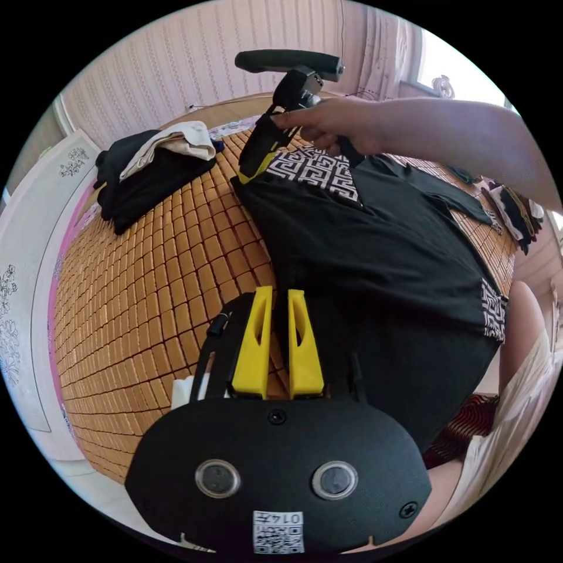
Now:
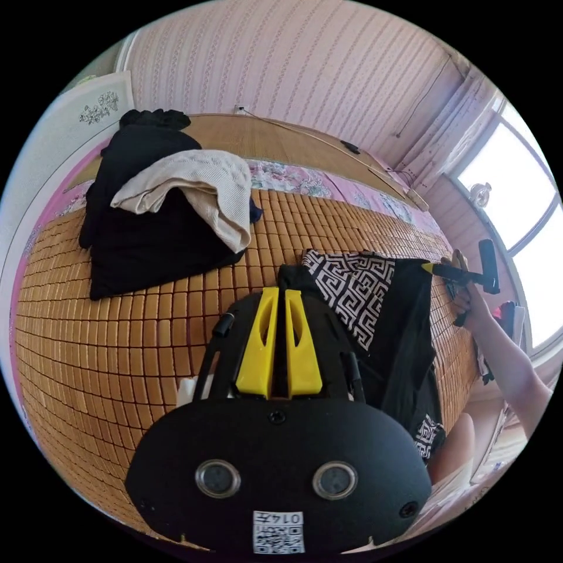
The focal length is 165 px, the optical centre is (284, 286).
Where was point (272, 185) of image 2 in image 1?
[231, 132]
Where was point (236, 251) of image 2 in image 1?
[207, 159]
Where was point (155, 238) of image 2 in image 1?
[154, 177]
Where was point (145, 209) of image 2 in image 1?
[144, 163]
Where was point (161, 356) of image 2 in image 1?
[164, 232]
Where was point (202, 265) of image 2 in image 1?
[187, 177]
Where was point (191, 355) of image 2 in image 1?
[184, 220]
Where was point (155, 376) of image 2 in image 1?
[159, 246]
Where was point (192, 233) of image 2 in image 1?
[176, 164]
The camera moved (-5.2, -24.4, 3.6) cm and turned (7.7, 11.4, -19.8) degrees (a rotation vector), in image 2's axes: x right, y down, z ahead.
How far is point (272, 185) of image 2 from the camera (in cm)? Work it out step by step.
Match in image 1: (231, 132)
Lens distortion: too large to triangulate
Estimated depth ≈ 42.1 cm
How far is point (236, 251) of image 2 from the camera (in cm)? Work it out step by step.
Match in image 1: (207, 159)
Lens distortion: too large to triangulate
Estimated depth ≈ 25.4 cm
